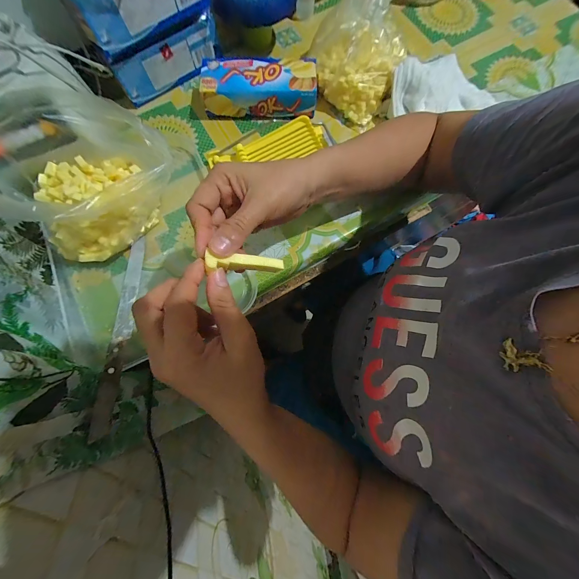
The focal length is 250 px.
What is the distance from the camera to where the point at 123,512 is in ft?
0.823

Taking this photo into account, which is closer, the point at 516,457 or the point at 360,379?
the point at 516,457

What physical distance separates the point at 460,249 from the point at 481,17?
569 millimetres

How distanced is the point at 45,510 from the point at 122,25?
54.3cm

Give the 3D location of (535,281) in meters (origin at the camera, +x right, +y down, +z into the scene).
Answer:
(0.163, -0.005, 0.165)

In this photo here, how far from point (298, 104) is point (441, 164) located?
23.5 centimetres

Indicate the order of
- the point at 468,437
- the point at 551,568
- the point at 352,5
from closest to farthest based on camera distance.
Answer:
1. the point at 551,568
2. the point at 468,437
3. the point at 352,5

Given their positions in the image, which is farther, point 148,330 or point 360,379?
point 360,379

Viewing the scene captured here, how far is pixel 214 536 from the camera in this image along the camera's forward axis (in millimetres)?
358

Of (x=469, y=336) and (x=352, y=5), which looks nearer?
(x=469, y=336)

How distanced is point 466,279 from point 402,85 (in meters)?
0.337

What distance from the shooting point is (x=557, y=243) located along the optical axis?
168 mm

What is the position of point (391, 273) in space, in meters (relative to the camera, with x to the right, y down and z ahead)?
(0.119, -0.018, 0.289)

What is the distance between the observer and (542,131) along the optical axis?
7.59 inches

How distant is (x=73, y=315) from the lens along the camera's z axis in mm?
334

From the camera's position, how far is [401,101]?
0.380m

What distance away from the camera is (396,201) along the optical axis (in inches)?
14.75

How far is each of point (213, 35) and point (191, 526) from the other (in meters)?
0.737

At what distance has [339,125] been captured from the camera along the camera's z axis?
411 millimetres

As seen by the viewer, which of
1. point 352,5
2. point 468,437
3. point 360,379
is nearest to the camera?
point 468,437

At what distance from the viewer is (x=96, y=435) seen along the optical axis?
25.9cm

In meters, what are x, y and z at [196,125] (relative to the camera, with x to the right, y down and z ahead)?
(-0.154, -0.273, 0.413)

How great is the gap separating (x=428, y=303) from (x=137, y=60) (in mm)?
524
